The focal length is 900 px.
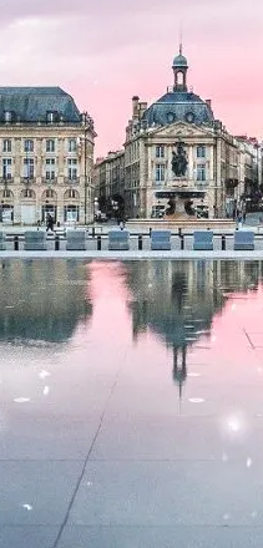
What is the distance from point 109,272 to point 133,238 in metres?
25.3

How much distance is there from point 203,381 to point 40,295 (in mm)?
10184

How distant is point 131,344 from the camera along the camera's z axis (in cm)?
1369

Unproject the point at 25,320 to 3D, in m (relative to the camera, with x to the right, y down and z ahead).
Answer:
(-1.89, 0.83, 16.38)

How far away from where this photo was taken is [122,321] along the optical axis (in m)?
16.3

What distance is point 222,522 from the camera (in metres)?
6.27

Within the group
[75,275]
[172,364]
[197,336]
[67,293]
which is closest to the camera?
[172,364]

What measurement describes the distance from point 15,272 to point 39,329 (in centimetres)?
1236

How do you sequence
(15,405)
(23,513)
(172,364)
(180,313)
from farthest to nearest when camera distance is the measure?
1. (180,313)
2. (172,364)
3. (15,405)
4. (23,513)

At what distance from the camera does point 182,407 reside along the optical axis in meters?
9.57

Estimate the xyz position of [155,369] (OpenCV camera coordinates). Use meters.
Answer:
(0.31, 1.21, 11.65)

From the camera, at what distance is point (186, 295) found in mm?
20737

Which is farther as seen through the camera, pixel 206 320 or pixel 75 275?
pixel 75 275

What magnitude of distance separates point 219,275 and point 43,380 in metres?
15.8

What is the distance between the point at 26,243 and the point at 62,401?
97.7 feet

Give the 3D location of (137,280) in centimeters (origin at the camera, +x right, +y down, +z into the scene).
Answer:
(17, 19, 2478)

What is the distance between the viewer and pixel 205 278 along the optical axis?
25.5 metres

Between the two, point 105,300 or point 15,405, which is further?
point 105,300

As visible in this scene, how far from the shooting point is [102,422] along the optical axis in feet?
29.6

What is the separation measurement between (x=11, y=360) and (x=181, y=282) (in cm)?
1240

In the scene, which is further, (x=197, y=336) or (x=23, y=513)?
(x=197, y=336)

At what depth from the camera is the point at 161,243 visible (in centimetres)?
3945

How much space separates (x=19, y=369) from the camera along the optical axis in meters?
11.8
